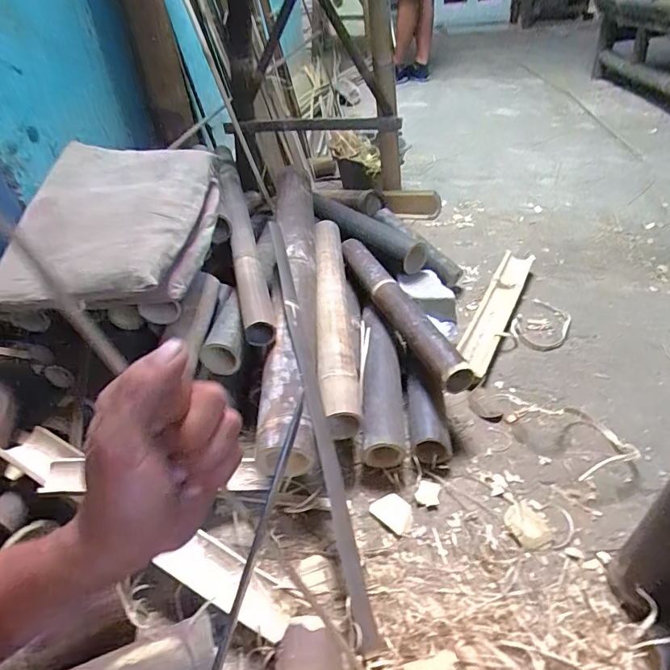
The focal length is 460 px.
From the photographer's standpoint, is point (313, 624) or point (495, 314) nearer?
point (313, 624)

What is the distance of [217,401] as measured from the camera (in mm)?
269

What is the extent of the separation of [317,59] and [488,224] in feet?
5.94

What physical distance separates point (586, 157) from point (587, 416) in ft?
3.87

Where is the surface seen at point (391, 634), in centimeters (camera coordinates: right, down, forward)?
(6.4, 34.2, 52.1)

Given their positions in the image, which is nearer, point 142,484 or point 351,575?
point 142,484

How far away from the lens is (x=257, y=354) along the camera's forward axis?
75.0cm

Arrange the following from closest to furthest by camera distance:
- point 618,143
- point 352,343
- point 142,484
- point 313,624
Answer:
point 142,484, point 313,624, point 352,343, point 618,143

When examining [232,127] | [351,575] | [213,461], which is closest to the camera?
[213,461]

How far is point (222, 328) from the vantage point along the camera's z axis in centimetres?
76.1

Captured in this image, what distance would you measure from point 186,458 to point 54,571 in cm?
8.8

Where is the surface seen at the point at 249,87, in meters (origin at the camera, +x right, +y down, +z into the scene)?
(-0.238, -0.685, 1.264)

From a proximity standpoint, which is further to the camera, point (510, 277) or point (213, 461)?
point (510, 277)

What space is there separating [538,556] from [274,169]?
3.780ft

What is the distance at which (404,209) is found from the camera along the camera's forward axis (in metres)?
1.09

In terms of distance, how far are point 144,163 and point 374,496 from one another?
26.87 inches

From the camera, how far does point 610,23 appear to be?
211.8 centimetres

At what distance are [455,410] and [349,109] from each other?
1571mm

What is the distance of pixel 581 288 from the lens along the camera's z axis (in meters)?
1.01

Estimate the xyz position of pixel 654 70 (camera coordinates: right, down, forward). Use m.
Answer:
(1.333, -1.103, 1.906)

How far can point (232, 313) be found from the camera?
0.79 meters

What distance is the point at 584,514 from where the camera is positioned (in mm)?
634

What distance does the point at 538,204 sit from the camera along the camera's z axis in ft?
4.37
